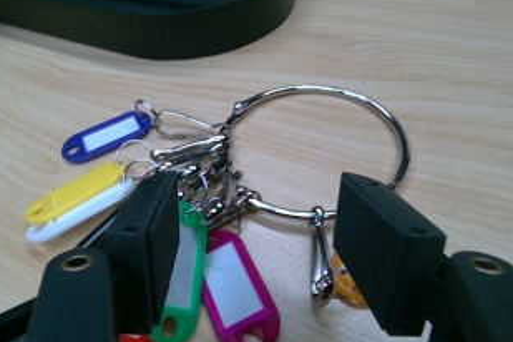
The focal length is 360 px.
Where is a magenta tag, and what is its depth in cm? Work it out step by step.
Position in the image: (243, 311)
Opposite edges: (208, 310), (263, 282)
Span in the image = sqrt((263 - 208)^2 + (310 - 282)^2) = 62 px
Physical span: about 2.1 cm
Distance = focal length * physical span / span in the image = 360 * 2.1 / 62 = 12.2 cm
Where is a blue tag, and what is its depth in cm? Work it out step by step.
Position in the image: (93, 141)
Opposite edges: (62, 155), (151, 117)
Span in the image = sqrt((151 - 62)^2 + (155 - 117)^2) = 97 px
Physical span: about 4.8 cm
Distance = focal length * physical span / span in the image = 360 * 4.8 / 97 = 17.8 cm
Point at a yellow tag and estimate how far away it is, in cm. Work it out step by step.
Position in the image: (103, 176)
Opposite edges: (27, 219), (123, 166)
Span in the image = sqrt((123 - 27)^2 + (219 - 166)^2) = 110 px
Physical span: about 4.5 cm
Distance = focal length * physical span / span in the image = 360 * 4.5 / 110 = 14.7 cm
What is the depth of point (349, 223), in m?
0.092
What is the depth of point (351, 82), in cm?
19.7
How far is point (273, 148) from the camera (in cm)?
17.2
